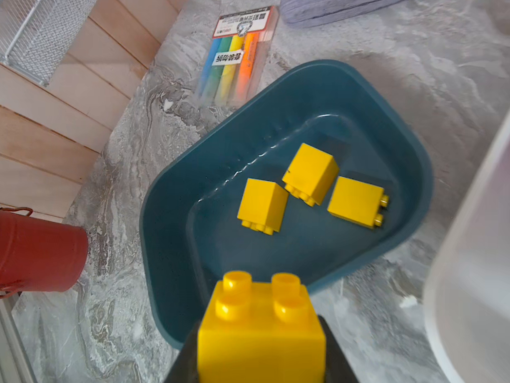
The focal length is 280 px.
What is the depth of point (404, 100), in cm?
26.0
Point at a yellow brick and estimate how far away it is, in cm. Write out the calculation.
Position in the image: (262, 334)
Edges: (198, 349), (325, 352)
Apparent size = sqrt((325 - 198)^2 + (352 - 349)^2) = 127 px
Actual size: about 3.1 cm
Depth = focal length * actual size / apparent size = 280 * 3.1 / 127 = 6.8 cm
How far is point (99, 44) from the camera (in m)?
0.49
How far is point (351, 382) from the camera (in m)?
0.06
